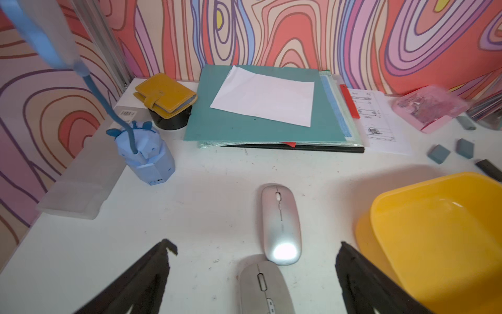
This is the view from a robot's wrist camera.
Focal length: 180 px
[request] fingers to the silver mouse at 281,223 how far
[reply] 17.3 cm
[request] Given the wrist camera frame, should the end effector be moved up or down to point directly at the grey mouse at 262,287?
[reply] down
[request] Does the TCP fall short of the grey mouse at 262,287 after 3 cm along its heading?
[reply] yes
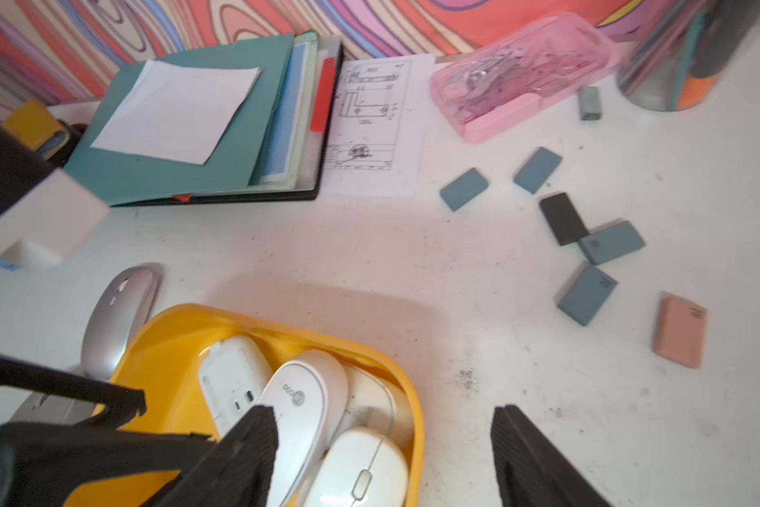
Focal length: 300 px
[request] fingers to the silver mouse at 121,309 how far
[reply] 35.9 cm
